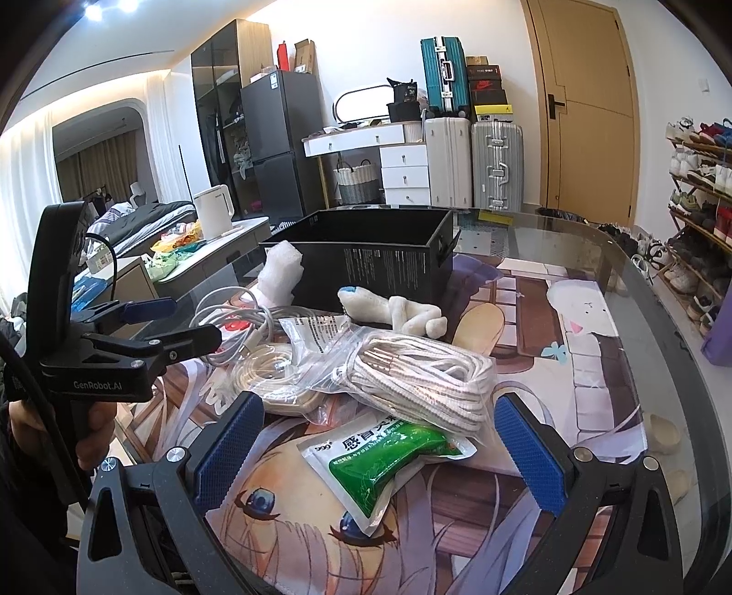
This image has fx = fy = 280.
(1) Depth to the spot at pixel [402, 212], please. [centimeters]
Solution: 31.0 centimeters
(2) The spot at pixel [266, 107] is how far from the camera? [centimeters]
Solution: 171.6 centimeters
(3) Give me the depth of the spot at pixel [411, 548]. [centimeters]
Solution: 10.1 centimeters
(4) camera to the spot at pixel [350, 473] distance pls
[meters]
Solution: 0.127 meters
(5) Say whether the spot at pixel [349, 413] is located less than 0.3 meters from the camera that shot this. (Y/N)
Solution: Y
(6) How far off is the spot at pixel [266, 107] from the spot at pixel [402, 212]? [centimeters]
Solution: 237.0 centimeters
